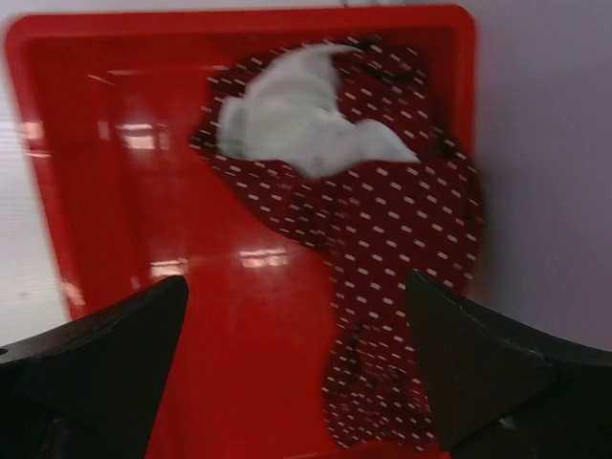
* **pixel <118, 344> or pixel <217, 283> farther away:** Pixel <217, 283>.
* **depth difference (pixel <218, 347> farther than pixel <579, 62>):** 16.7cm.
* **pixel <231, 377> depth estimate:** 35.9cm.
* **more remote of pixel <33, 405> and pixel <328, 356>:** Pixel <328, 356>.
